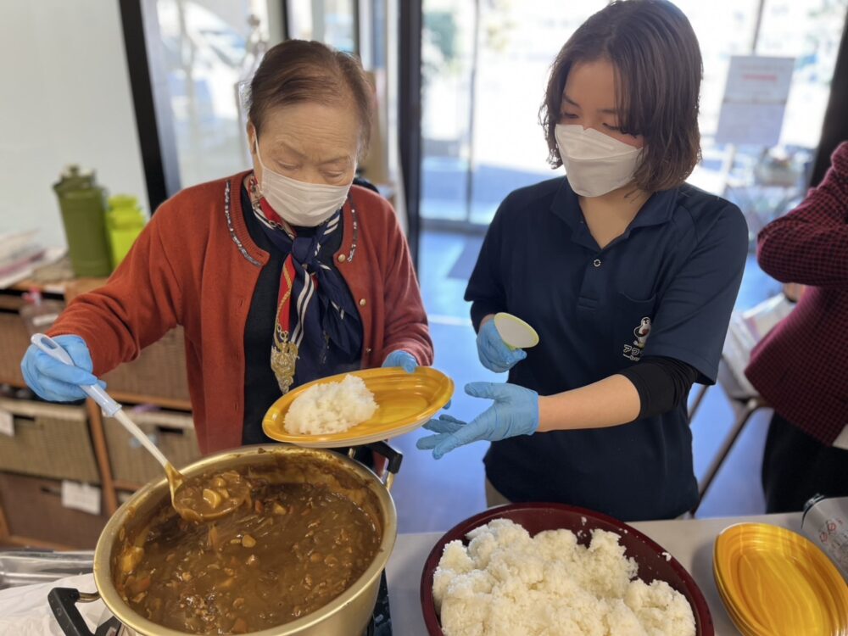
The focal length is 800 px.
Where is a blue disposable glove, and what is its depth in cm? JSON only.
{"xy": [488, 422], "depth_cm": 96.4}
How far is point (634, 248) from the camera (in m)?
1.11
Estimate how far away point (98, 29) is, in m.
1.87
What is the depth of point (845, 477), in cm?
145.9
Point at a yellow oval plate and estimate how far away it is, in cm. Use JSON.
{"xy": [391, 410], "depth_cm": 105.8}
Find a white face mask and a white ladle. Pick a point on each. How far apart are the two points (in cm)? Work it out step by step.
White face mask: at (300, 198), depth ≈ 112.5 cm
White ladle: at (145, 442), depth ≈ 94.7 cm
Difference across the image ≈ 35.4 cm
Depth difference = 112.5 − 94.7 = 17.8 cm
Total distance = √(difference across the image² + depth difference²) = √(35.4² + 17.8²) = 39.6 cm
